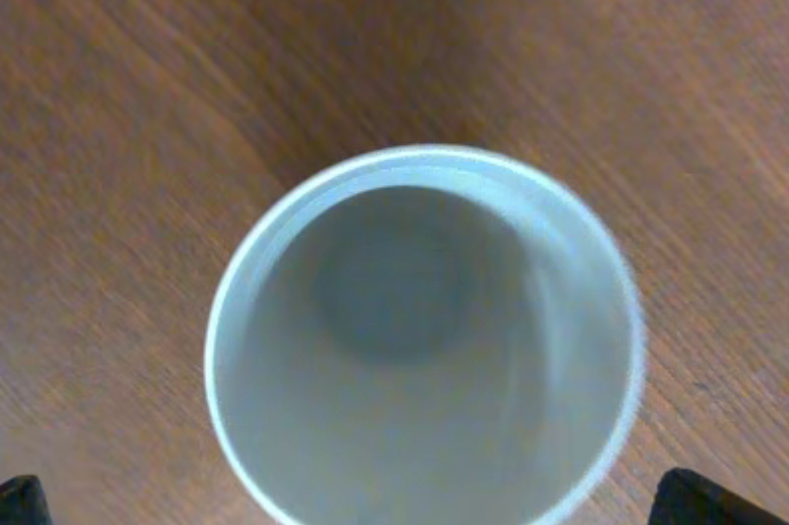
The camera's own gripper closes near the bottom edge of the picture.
Where's the cup relative to the claw, left or right? right
How far is it, along the gripper's heading, from the fingertips to the cup in centimetres? 10.2 centimeters
